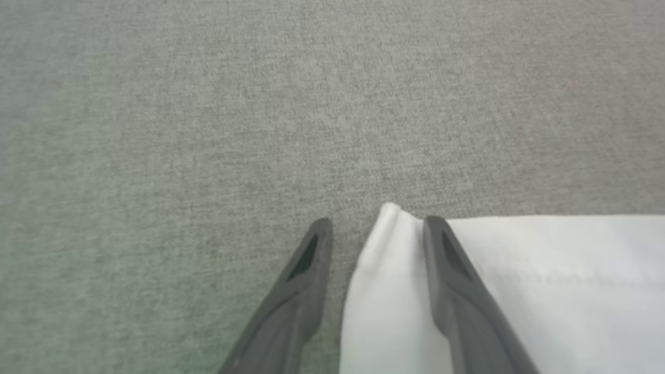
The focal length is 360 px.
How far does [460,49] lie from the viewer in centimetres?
14.3

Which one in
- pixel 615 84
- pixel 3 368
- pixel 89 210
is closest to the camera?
pixel 3 368

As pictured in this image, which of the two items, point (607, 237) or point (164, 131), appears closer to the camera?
point (607, 237)

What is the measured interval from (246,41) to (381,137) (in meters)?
0.066

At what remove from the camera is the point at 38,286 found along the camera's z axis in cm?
9.7

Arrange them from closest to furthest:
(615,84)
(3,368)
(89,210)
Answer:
(3,368)
(89,210)
(615,84)

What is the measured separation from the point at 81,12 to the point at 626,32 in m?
0.235

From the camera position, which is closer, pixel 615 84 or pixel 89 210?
pixel 89 210

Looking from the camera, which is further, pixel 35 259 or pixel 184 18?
pixel 184 18

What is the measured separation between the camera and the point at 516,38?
5.81 inches

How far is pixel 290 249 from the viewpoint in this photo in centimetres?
10.0

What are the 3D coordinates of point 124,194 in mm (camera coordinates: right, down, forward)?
(-60, 2, 110)

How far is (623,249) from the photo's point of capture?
97 mm

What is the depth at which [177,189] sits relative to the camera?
0.361 ft

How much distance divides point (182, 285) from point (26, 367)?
1.57 inches

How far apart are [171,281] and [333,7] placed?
0.409 ft

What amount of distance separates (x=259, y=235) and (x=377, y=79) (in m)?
0.071

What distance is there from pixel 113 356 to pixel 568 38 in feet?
0.650

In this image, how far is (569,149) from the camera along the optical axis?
4.59 inches

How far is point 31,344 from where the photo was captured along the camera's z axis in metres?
0.090

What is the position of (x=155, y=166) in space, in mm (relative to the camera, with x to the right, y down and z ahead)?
(-53, -6, 114)

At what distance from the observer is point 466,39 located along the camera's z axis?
0.478 ft

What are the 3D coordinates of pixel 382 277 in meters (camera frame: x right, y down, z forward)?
(0.014, 0.025, 0.096)
